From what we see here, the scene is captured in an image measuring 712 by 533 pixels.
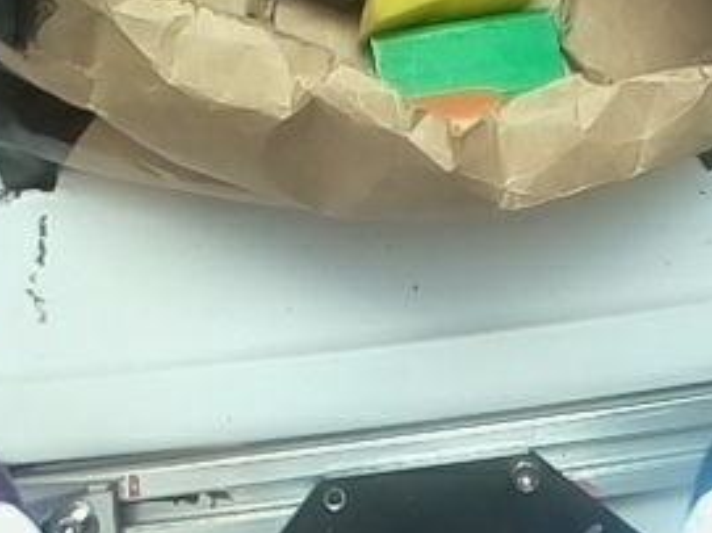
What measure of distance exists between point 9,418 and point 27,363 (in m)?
0.019

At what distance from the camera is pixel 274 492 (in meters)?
0.285

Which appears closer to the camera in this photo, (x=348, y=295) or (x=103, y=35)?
(x=103, y=35)

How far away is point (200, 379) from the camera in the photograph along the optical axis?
28.6 cm

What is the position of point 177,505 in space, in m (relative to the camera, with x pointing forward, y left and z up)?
(0.286, 0.058, -0.078)

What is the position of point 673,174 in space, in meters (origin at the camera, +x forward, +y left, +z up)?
(0.287, -0.106, 0.030)

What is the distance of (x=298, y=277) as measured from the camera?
287 mm

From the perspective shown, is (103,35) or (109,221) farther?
(109,221)

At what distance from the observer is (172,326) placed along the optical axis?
0.287m

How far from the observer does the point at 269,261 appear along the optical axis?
11.28 inches

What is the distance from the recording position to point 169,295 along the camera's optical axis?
0.287 m

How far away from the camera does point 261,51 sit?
0.193 m

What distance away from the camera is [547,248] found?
0.940 feet

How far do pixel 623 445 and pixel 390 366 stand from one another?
8.0 cm

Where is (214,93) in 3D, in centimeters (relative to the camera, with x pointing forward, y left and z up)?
(19.3, 3.2, 3.9)

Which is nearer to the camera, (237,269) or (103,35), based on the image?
(103,35)

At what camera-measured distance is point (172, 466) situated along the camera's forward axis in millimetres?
285

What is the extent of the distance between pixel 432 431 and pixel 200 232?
100 millimetres

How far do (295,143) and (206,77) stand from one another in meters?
0.026

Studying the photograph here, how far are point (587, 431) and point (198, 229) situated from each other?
0.469ft

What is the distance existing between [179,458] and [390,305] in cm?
8.5
